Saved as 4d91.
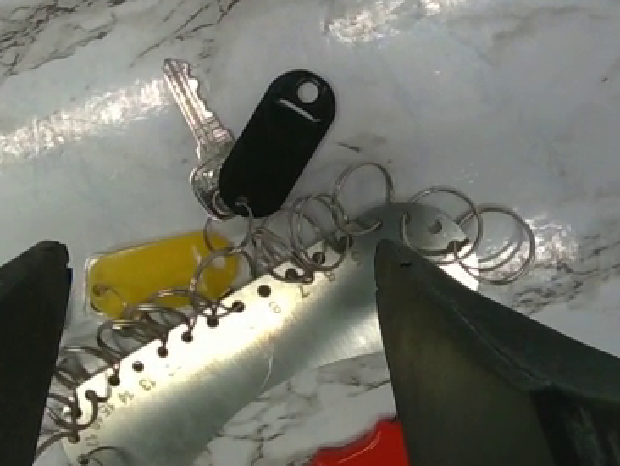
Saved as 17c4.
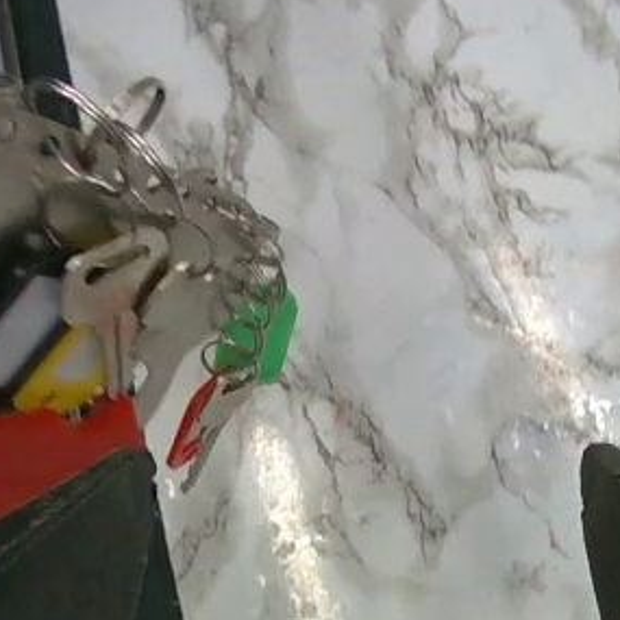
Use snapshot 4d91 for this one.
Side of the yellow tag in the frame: left.
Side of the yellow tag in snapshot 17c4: left.
